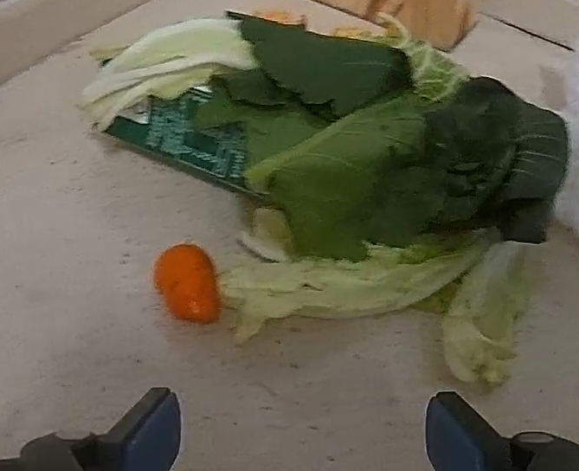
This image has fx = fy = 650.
Distance of pixel (461,105) from the lens (centimetres)? Round it. Digits only.
27
What's the depth to pixel (90,256) (centimetres)? Round it. Digits only.
25
Let me know whether pixel (144,270) is farther from the camera than 60 cm. (yes/no)
No.
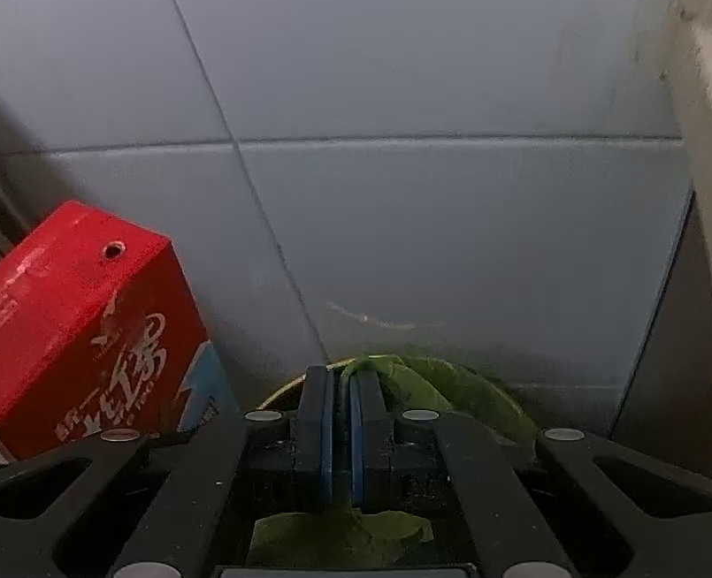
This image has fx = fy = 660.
Distance of pixel (318,88) from the lens (centimetres)? Round it. Digits only.
28
What's the depth to pixel (69,357) (centimetres)? Round it. Digits only.
14
Let me know whether pixel (59,127) is farther from the camera than 42 cm. (yes/no)
No.
